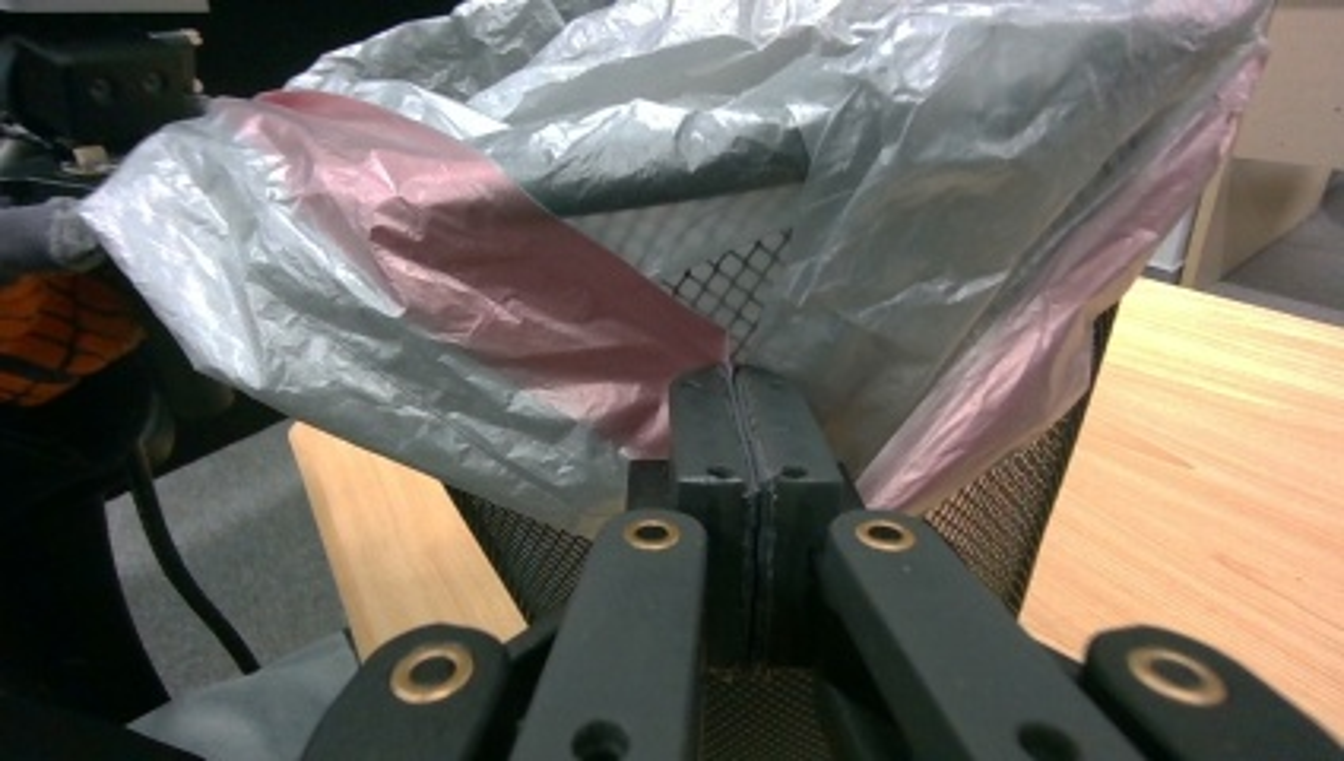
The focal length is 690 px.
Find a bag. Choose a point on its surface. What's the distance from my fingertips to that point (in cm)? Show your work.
Where the fingertips would meet: pixel (724, 420), depth: about 11.2 cm
Bag: pixel (889, 144), depth: about 9.5 cm
Ahead = object depth - fingertip depth = 9.5 - 11.2 = -1.7 cm
Right of the fingertips: about 2.1 cm
Down from the fingertips: about -3.9 cm
Total distance = sqrt(ahead^2 + right^2 + down^2) = sqrt((-1.7)^2 + 2.1^2 + (-3.9)^2) = 4.7 cm
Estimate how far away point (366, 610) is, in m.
0.394
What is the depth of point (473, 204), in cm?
9.9
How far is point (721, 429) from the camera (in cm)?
9.1
